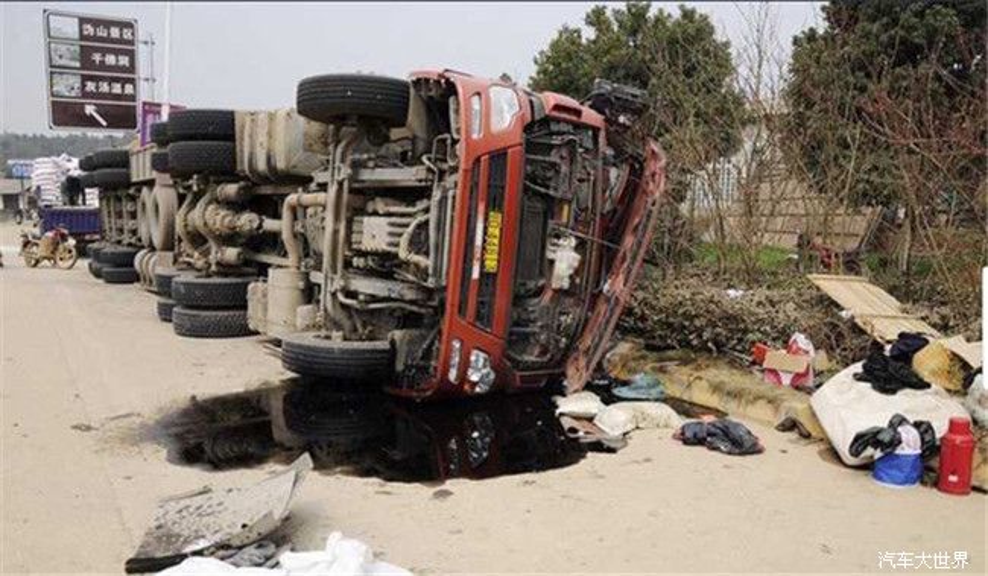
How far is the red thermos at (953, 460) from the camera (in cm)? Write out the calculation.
Edges: (959, 416), (953, 495)
Real span across the line of sight ≈ 39.7 cm
Span in the image = √((959 - 953)² + (495 - 416)²) = 79 px
Focal length ≈ 780 px
Depth = focal length · real span / span in the image = 780 · 39.7 / 79 = 392.0 cm
